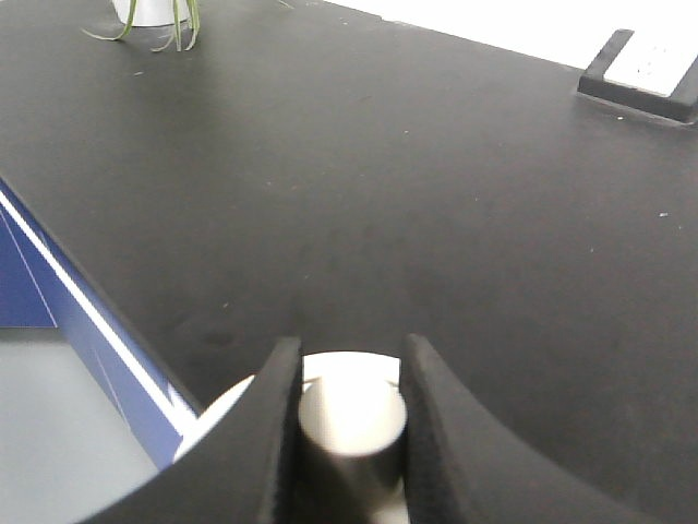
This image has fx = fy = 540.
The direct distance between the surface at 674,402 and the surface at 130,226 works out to 47.2 cm.
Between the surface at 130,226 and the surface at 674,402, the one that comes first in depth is the surface at 674,402.
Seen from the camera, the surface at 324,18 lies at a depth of 106.2 cm.
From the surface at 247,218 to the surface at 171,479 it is 47.0 cm.
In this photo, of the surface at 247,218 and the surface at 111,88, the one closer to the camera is the surface at 247,218.
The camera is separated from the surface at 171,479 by 6.8 cm.
